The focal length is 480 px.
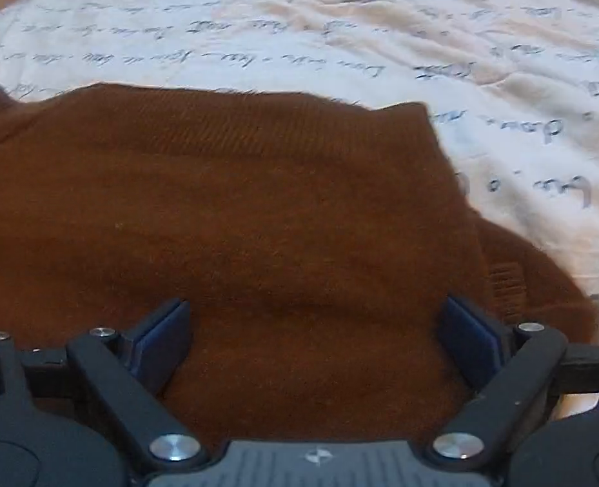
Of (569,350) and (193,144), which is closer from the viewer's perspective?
(569,350)

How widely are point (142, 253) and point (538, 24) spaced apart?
0.371 metres

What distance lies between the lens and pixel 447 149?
0.229 m

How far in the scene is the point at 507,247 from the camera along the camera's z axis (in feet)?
0.547

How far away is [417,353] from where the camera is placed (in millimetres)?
124

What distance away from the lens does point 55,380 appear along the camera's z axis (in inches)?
3.33

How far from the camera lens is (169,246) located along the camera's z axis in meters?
0.183

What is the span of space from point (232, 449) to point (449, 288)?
100 mm

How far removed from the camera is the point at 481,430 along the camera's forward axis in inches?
2.43

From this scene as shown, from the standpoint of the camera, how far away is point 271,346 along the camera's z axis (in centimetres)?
13.2

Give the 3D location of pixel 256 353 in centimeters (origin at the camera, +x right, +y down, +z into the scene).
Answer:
(-1.2, 3.1, 13.0)

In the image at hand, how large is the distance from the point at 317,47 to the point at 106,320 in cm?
29.1

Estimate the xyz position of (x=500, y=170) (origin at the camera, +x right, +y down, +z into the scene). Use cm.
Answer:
(9.3, -3.3, 20.8)

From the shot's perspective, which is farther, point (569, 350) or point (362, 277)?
point (362, 277)

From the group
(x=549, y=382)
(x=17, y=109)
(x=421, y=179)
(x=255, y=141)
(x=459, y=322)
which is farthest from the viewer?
(x=17, y=109)

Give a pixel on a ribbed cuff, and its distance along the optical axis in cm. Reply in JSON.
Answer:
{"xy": [509, 277], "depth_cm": 15.7}

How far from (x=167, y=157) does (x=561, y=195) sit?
0.190 metres

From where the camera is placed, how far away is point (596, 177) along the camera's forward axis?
0.193 meters
